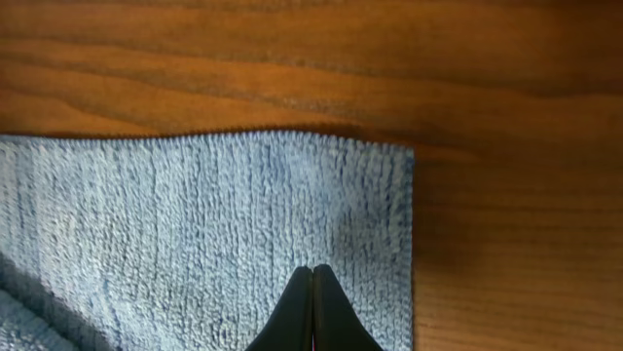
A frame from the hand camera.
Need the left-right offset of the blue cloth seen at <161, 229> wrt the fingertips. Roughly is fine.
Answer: 61 mm left
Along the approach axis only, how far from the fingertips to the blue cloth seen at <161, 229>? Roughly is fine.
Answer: approx. 37 mm
